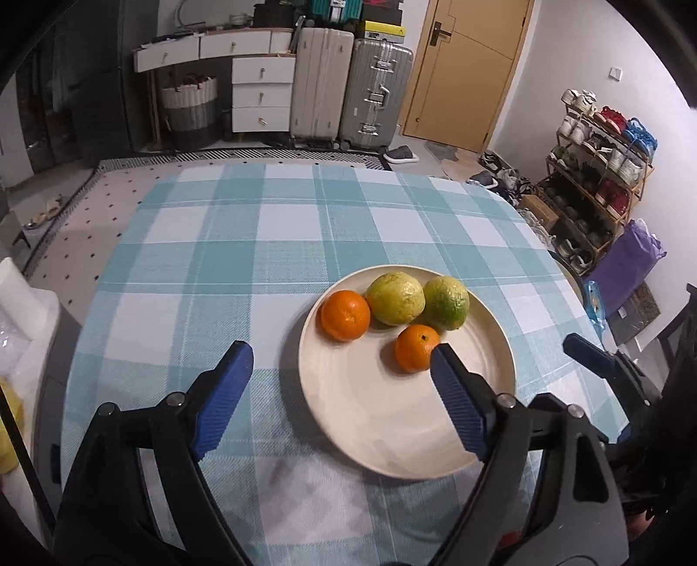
Compare point [251, 477] with point [191, 398]: which one is closer to the camera?
point [191, 398]

For this image, is the camera closer to point [483, 318] or not, when compared with point [183, 114]?
yes

Less than 3000 millimetres from the camera: is that where point [353, 109] is?
yes

what is distance of point [403, 93] to the camera
Roughly is fine.
around 1519 millimetres

Estimate how far from the lens point [341, 143] is. Roughly is fine.
around 1769 millimetres

How long would a straight line from point [403, 93] to point [341, 143] be? Roughly is fine.
around 583 millimetres

